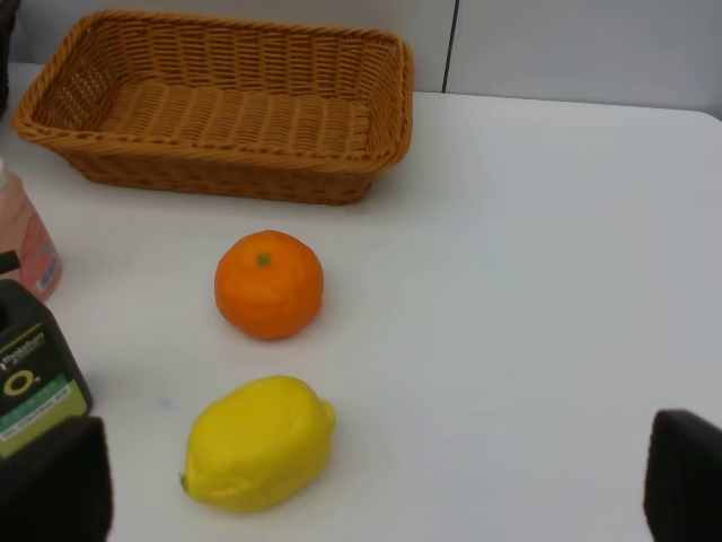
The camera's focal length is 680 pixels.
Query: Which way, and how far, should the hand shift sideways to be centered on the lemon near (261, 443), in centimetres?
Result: left: 5.6 centimetres
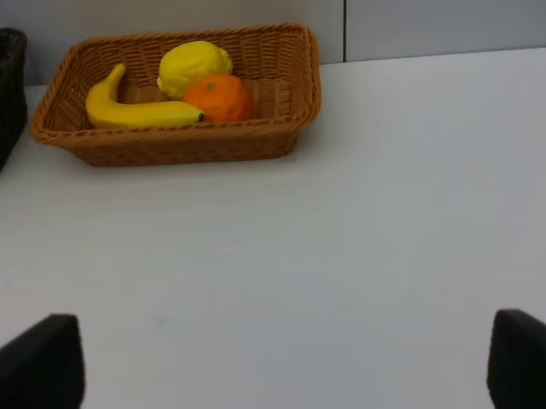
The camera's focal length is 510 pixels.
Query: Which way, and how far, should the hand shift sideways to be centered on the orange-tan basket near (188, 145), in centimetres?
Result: left: 8.9 centimetres
